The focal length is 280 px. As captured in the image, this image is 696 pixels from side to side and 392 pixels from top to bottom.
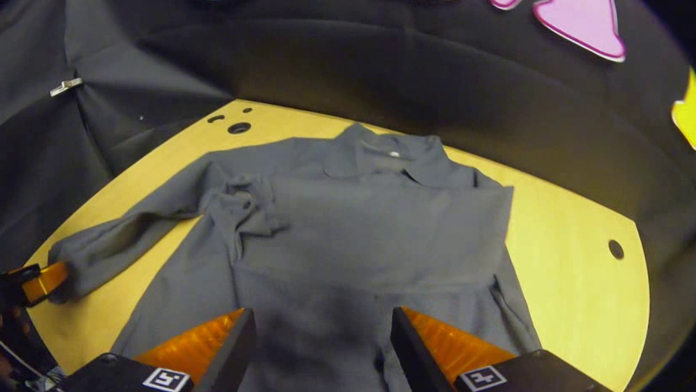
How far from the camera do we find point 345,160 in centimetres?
47.9

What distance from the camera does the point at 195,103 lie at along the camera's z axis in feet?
1.982

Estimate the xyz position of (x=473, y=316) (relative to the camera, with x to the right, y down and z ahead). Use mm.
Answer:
(152, 158, 263)

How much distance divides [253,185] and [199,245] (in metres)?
0.129

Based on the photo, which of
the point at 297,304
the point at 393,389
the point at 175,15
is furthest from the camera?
the point at 175,15

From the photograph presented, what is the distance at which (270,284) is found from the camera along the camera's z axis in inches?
11.58

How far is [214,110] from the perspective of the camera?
2.119 ft

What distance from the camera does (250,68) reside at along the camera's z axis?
1.719 feet

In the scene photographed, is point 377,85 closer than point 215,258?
No

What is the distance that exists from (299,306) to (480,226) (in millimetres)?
277

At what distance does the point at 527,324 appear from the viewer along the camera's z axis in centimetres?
24.1

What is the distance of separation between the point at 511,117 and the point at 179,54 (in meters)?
0.777

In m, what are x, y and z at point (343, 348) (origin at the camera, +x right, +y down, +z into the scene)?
(0.000, 0.181, 0.240)

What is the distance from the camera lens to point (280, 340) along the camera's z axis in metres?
0.242

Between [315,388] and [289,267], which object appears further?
[289,267]

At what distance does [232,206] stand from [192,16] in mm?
496

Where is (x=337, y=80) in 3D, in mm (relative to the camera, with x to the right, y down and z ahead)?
(-16, -264, 497)

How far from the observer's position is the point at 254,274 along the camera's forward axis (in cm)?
30.1

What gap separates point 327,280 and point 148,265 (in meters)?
0.267

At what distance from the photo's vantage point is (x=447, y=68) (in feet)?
1.277

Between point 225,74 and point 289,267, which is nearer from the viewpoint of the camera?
point 289,267

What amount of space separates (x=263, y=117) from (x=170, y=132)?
297mm

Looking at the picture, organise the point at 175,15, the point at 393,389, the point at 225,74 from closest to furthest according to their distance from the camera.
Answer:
the point at 393,389 → the point at 175,15 → the point at 225,74
